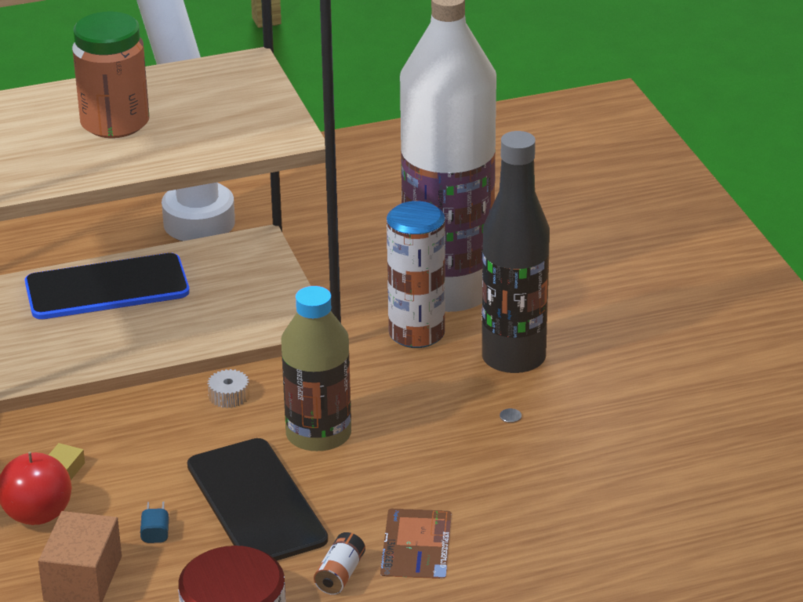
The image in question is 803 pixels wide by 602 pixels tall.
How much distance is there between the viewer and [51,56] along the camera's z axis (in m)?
4.36

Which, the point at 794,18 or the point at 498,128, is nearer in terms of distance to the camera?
the point at 498,128

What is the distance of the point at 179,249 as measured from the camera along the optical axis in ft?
7.46

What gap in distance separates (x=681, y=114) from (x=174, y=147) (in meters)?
2.23

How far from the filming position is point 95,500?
1979 mm

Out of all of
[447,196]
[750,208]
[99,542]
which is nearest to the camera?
[99,542]

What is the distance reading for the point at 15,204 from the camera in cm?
197.0

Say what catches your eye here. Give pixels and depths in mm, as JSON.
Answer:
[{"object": "battery", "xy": [339, 563], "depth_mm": 1870}, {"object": "phone", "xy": [257, 499], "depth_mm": 1964}]

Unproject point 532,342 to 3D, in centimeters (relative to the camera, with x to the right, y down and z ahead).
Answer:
(12.0, 3.8, 211.0)

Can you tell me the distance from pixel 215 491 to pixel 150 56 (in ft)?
8.15

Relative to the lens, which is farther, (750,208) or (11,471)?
(750,208)

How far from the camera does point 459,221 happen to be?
2.15 meters

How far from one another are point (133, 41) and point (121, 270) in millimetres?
293

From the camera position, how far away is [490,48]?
4.37 metres

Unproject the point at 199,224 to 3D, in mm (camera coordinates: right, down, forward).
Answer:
(-200, -76, 2293)

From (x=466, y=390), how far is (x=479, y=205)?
17.8 centimetres

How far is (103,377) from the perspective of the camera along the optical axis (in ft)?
6.89

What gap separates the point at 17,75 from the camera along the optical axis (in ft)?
14.11
